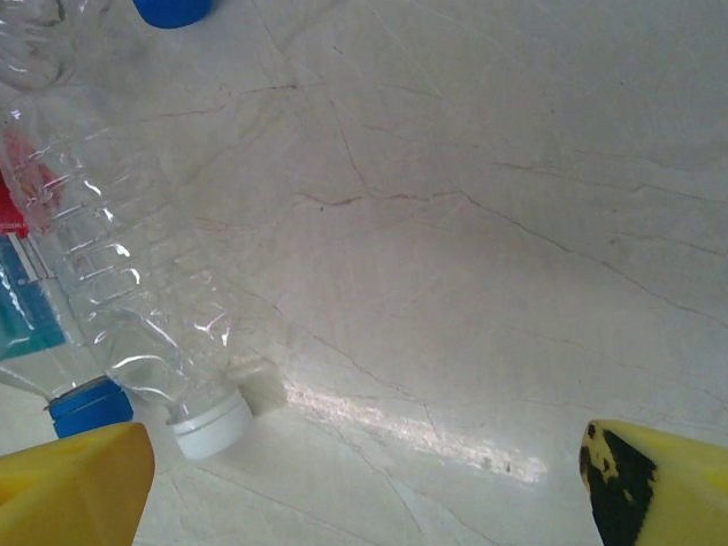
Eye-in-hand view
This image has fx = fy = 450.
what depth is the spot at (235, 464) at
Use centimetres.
21.4 cm or so.

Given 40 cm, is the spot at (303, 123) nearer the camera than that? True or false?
true

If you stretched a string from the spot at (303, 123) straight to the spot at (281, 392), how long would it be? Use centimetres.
That's roughly 11.8 cm.

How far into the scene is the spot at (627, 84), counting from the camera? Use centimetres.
Its depth is about 15.3 cm.

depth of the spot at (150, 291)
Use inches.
Its depth is about 7.0 in.

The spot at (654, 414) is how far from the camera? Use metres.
I'd estimate 0.159 m.

